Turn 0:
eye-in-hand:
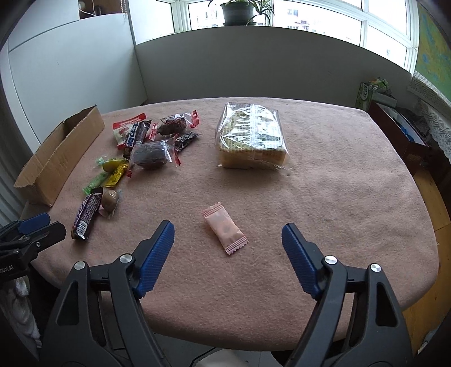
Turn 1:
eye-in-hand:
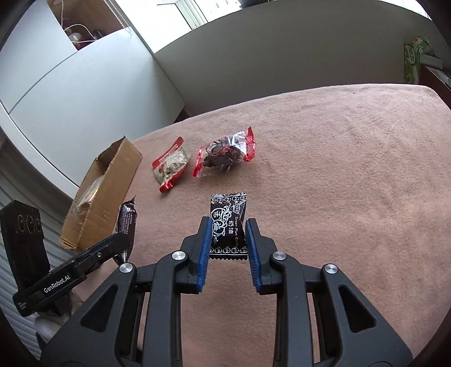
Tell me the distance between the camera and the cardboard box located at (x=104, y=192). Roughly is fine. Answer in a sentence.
The depth at the cardboard box located at (x=104, y=192) is 25 cm.
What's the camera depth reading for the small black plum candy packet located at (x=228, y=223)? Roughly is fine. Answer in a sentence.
The depth of the small black plum candy packet located at (x=228, y=223) is 13 cm.
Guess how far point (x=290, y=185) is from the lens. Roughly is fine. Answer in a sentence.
The z-distance from the camera to point (x=290, y=185) is 17 cm.
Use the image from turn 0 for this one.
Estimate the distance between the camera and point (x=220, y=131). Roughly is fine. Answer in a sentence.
The image puts point (x=220, y=131) at a depth of 20 cm.
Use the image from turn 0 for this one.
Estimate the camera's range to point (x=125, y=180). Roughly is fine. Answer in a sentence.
Point (x=125, y=180) lies at roughly 21 cm from the camera.
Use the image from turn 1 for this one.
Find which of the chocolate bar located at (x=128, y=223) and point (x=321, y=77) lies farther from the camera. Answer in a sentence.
Looking at the chocolate bar located at (x=128, y=223) and point (x=321, y=77), the one further back is point (x=321, y=77).
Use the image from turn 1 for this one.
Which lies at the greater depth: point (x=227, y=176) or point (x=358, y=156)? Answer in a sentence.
Of point (x=227, y=176) and point (x=358, y=156), the camera is farther from point (x=227, y=176).
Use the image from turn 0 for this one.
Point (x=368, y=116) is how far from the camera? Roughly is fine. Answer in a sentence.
The range from the camera to point (x=368, y=116) is 29 cm.
